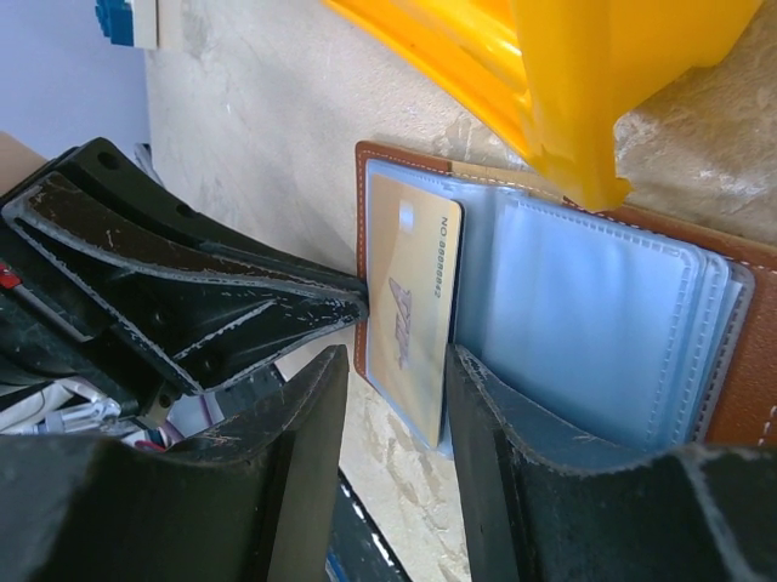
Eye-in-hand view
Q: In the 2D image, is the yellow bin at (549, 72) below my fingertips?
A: No.
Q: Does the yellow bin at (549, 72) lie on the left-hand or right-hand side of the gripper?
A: Right.
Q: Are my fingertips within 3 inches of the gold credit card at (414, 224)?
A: Yes.
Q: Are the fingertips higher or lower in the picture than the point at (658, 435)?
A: Higher.
